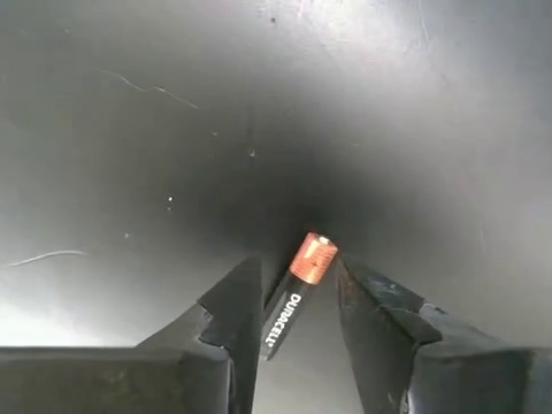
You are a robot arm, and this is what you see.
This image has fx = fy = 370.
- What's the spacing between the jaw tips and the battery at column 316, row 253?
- approx. 1.4 centimeters
